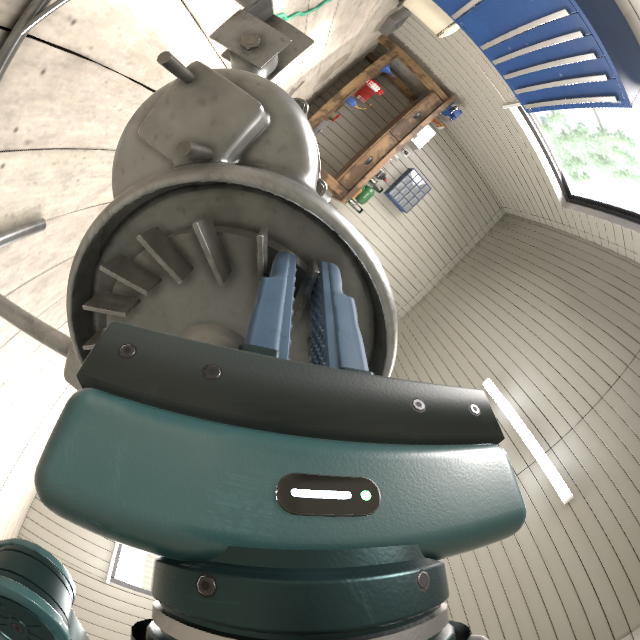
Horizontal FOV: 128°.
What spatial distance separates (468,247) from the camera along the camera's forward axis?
10.326ft

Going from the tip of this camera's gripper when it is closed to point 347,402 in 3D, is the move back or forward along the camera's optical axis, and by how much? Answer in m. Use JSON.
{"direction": "back", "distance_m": 0.088}

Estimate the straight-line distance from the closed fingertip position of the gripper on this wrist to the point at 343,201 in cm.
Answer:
229.7

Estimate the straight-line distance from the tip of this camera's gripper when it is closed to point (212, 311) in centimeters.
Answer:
5.9

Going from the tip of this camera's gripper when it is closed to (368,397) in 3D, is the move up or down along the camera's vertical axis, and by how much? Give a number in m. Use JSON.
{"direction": "down", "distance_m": 0.043}

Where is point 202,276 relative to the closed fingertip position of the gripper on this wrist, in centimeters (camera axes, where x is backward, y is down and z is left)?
(-0.1, 0.0, 5.8)

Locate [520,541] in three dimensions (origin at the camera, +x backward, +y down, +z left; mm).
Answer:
(-1063, 1360, -1231)

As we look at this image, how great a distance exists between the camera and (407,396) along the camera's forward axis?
6.9cm

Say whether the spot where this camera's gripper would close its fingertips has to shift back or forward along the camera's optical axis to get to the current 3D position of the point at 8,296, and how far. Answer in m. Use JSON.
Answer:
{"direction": "forward", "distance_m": 0.233}

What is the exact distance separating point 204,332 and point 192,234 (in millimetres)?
58

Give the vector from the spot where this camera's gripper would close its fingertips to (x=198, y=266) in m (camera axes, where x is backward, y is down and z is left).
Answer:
(0.001, -0.005, 0.060)

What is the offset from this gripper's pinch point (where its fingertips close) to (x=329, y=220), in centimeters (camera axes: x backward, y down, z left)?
(1.3, -2.5, -1.3)

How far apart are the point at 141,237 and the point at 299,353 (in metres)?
0.116

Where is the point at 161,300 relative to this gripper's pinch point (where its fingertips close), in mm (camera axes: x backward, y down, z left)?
(-5, 13, 88)

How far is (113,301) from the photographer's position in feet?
0.468

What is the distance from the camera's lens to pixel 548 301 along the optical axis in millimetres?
1914

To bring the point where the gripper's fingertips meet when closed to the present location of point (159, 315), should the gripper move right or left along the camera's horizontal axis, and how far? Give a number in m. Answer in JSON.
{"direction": "left", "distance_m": 0.092}

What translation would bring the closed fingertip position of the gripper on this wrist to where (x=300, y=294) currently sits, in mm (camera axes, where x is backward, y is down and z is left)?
(-1, 11, 2)

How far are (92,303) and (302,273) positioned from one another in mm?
131

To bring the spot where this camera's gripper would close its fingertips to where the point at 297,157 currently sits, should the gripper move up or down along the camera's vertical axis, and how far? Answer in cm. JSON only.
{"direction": "up", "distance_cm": 7.7}
